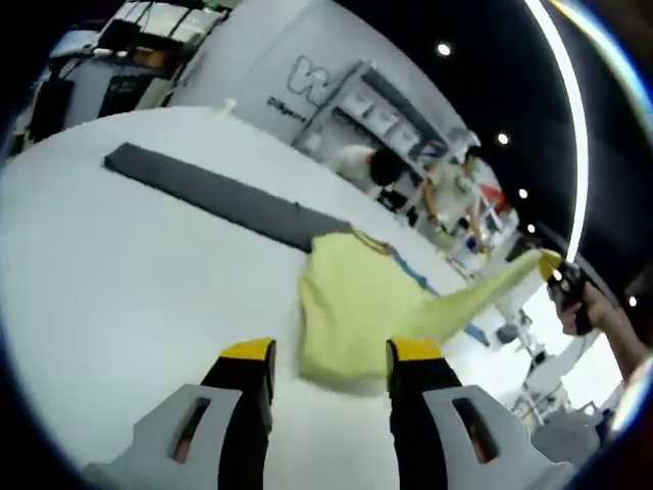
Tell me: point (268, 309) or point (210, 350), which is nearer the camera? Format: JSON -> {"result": "point (210, 350)"}
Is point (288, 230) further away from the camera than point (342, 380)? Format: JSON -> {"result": true}
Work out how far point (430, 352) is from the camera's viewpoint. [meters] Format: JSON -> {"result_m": 0.086}
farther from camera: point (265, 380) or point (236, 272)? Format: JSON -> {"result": "point (236, 272)"}
